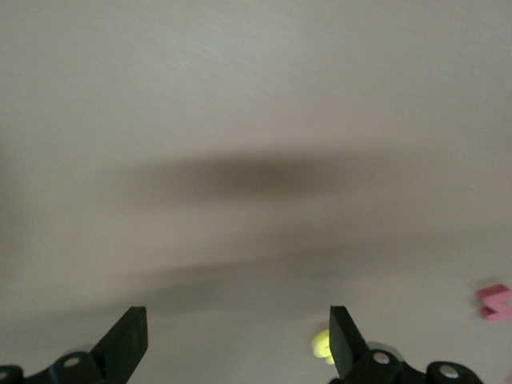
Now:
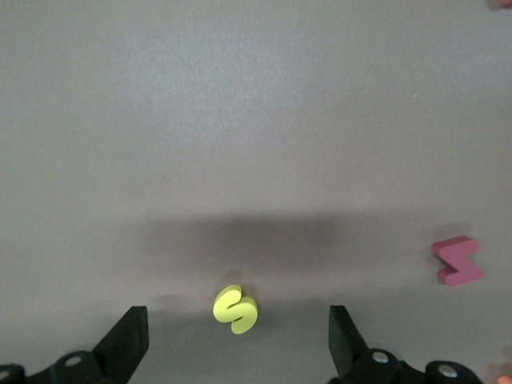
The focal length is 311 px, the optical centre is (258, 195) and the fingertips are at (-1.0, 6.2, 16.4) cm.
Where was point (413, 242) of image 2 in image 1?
[460, 288]
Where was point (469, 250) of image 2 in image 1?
[506, 297]
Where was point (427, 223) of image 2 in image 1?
[474, 277]
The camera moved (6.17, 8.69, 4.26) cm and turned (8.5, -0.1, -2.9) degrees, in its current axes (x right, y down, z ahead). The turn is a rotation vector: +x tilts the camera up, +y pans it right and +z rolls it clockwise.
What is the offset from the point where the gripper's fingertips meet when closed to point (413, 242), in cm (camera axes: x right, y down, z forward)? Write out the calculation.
In image 1: (460, 288)
Lens distortion: small
Corrected for the turn = (460, 288) rotated by (-8.5, 0.1, 2.9) degrees = (467, 352)
Parallax in y = 352 − 242 = 110 px
Pixels from centre = 352 − 195 = 157 px
Depth = (focal length × move down − pixels from centre × move ahead) / parallax = (311 × 8.69 − 157 × 4.26) / 110 = (2702.59 − 668.82) / 110 = 2033.77 / 110 = 18.5 cm
Right of the camera = (x − centre x) × depth / focal length = (413 − 258) × 18.5 / 311 = 9.2 cm
Down from the camera = (y − centre y) × depth / focal length = (242 − 195) × 18.5 / 311 = 2.8 cm
From the fingertips = (right, down, depth) − fingertips = (9.2, 2.8, 18.5) − (-1.0, 6.2, 16.4) = (10.2, -3.4, 2.1) cm
Would closing now pinch that exact spot? no
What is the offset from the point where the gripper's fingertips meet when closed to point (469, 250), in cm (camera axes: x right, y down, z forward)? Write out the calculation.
In image 1: (506, 297)
Lens distortion: small
Corrected for the turn = (506, 297) rotated by (-8.5, 0.1, 2.9) degrees = (516, 365)
Parallax in y = 365 − 250 = 115 px
Pixels from centre = 365 − 195 = 170 px
Depth = (focal length × move down − pixels from centre × move ahead) / parallax = (311 × 8.69 − 170 × 4.26) / 115 = (2702.59 − 724.2) / 115 = 1978.39 / 115 = 17.2 cm
Right of the camera = (x − centre x) × depth / focal length = (469 − 258) × 17.2 / 311 = 11.7 cm
Down from the camera = (y − centre y) × depth / focal length = (250 − 195) × 17.2 / 311 = 3.0 cm
From the fingertips = (right, down, depth) − fingertips = (11.7, 3.0, 17.2) − (-1.0, 6.2, 16.4) = (12.7, -3.2, 0.8) cm
Would closing now pinch that exact spot? no
